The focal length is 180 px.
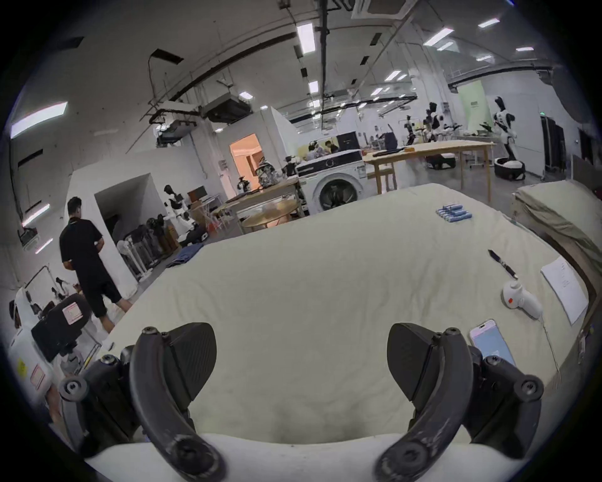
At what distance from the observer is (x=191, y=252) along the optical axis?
3.819 ft

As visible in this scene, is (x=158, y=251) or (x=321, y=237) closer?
(x=321, y=237)

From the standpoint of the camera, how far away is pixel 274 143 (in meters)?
5.853

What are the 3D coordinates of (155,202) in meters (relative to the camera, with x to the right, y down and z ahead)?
(-4.405, -1.179, 4.133)

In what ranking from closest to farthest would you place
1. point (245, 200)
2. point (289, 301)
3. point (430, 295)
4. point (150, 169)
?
point (430, 295), point (289, 301), point (245, 200), point (150, 169)

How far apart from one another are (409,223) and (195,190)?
20.151 ft

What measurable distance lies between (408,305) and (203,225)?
16.332ft

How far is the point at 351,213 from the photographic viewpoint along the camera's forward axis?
0.933m

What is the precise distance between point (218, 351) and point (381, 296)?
1.540ft

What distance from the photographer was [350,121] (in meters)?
7.176

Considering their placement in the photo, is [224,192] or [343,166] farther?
[224,192]

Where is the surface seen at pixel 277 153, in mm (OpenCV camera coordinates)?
(-841, -3225, 6010)

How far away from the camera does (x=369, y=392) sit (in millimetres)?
230

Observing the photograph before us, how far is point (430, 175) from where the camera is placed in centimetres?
307.2

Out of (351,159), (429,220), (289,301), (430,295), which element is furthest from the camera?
(351,159)

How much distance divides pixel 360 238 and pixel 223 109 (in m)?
6.017

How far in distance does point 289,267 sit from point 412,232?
49.1 centimetres

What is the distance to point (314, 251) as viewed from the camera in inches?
28.39

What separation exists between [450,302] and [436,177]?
3852 millimetres

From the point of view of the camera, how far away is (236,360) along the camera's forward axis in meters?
0.371

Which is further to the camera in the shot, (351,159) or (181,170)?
(181,170)

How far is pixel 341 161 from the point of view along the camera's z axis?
142.2cm

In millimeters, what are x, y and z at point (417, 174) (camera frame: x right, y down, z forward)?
(2787, -1597, 3504)
